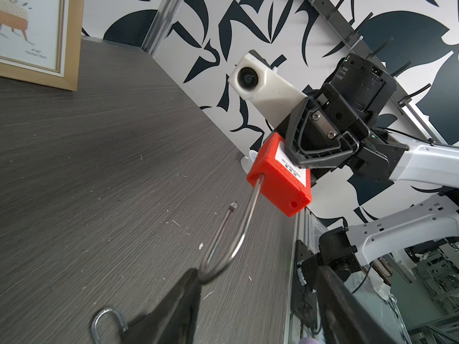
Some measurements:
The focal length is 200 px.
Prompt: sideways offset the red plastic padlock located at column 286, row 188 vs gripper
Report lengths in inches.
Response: right by 0.7 inches

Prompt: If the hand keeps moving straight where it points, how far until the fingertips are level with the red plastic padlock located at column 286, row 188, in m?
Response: 0.038 meters

